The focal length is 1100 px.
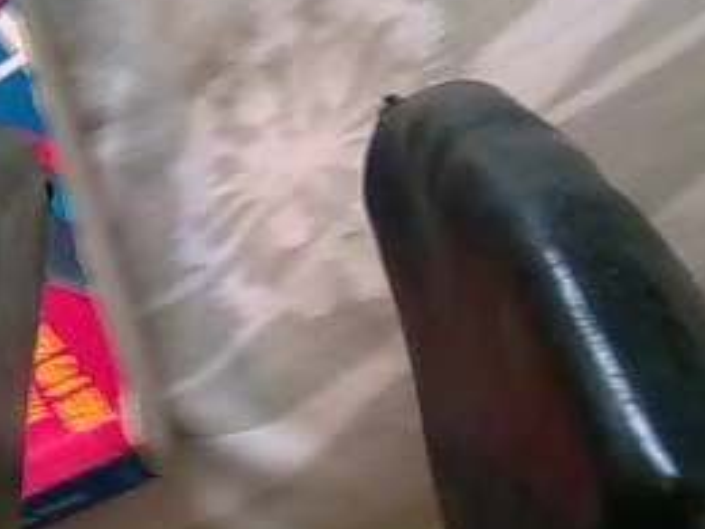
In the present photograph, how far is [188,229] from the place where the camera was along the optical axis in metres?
0.18

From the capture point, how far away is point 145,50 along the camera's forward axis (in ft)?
0.63

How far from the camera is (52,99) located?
0.584 feet

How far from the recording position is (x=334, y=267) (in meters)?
0.17

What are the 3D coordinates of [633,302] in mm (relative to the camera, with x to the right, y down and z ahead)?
(16, 2, 68)

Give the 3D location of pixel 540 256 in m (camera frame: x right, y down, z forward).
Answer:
(0.012, 0.000, 0.071)

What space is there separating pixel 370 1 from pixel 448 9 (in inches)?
0.54

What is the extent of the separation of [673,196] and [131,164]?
86 mm

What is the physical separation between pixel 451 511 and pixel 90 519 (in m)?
0.08

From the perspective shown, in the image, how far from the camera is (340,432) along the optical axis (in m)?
0.16

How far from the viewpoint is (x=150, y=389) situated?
0.554 ft

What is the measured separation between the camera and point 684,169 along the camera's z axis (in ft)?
0.54

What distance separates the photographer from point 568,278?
0.07m

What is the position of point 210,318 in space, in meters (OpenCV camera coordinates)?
(-0.023, 0.009, 0.171)

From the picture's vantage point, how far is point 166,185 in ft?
0.59
